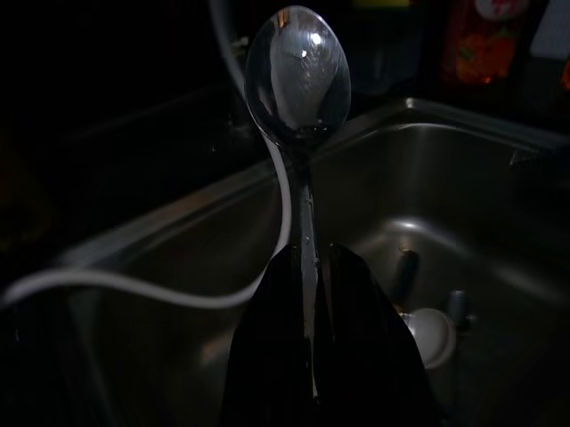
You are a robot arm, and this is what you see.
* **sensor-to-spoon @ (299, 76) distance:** 12.4 centimetres
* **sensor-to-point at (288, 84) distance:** 12.5 centimetres
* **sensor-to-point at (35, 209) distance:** 33.1 centimetres
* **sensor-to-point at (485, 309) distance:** 49.1 centimetres
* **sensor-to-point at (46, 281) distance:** 28.4 centimetres
